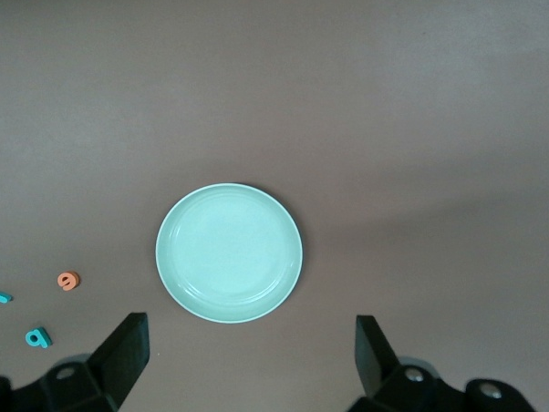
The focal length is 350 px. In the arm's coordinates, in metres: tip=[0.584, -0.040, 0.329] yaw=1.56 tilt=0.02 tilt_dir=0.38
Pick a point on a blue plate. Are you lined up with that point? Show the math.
Blue plate: at (228, 250)
Spot straight below the gripper: (266, 206)
Offset right in the picture ≈ -0.053 m
Offset up in the picture ≈ -0.063 m
Picture right, in the arm's axes = (cos(yaw), sin(yaw)) = (cos(1.56), sin(1.56)) = (0.011, 1.000)
Picture up, in the arm's axes = (-sin(yaw), cos(yaw)) = (-1.000, 0.011)
Move = offset right × picture right + offset up × picture up = -0.053 × (0.011, 1.000) + (-0.063) × (-1.000, 0.011) = (0.062, -0.054) m
Goal = tip + move = (0.584, -0.040) + (0.062, -0.054) = (0.646, -0.094) m
Distance to move = √(0.062² + (-0.054)²) = 0.082 m
Lined up (within 0.02 m)? 0.082 ≥ 0.02, so no
